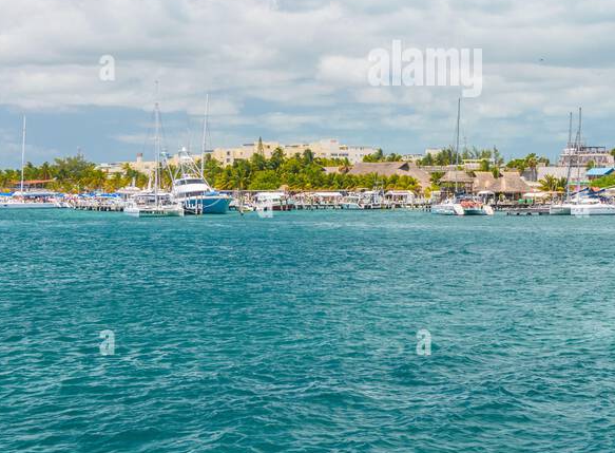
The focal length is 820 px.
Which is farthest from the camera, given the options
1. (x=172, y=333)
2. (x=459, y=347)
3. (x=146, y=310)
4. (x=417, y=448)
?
(x=146, y=310)

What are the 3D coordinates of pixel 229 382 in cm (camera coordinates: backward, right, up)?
(-2892, -245, -509)

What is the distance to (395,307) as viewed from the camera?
45.1 m

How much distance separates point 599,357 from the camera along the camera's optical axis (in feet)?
99.2

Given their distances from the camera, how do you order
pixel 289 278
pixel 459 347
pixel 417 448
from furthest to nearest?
pixel 289 278, pixel 459 347, pixel 417 448

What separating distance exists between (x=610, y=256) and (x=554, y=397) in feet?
179

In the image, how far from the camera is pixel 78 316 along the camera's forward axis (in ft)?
147

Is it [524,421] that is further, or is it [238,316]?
[238,316]

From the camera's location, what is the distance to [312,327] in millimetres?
38962

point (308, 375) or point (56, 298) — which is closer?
point (308, 375)

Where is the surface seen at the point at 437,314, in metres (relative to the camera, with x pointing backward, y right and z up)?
(-41.98, 6.62, -4.40)

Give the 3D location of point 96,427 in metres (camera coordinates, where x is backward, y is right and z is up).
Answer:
(-24.15, -5.53, -5.29)

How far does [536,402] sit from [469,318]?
52.1 feet

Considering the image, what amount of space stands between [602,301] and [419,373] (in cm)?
2033

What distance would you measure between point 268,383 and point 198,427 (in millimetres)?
5075

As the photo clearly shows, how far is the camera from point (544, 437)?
827 inches

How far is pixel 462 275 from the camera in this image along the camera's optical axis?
6047 centimetres

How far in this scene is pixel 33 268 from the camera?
70404mm

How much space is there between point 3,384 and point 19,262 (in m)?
48.9

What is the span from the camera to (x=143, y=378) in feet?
97.9

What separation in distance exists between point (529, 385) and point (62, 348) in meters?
19.1

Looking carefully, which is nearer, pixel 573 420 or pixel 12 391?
pixel 573 420

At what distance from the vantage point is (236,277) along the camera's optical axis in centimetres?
6273
